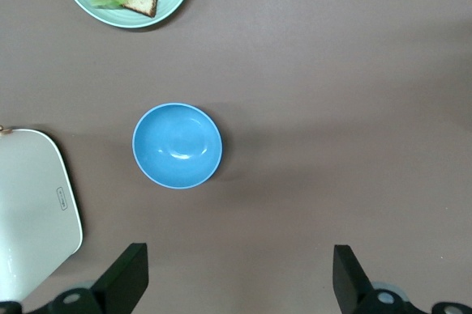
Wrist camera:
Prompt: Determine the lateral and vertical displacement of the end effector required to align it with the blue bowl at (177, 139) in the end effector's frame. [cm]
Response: left: 12.7 / up: 2.2

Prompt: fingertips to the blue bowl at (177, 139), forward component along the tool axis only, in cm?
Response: 34.4

